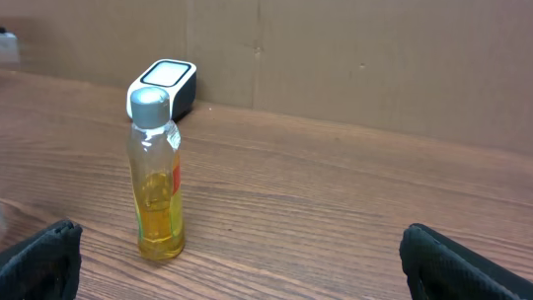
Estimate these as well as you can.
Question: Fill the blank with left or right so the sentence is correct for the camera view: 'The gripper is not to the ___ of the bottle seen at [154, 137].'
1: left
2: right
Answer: 1: left

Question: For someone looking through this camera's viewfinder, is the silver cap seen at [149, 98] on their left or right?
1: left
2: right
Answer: 1: left

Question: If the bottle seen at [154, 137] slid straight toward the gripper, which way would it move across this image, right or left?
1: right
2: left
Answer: 1: right

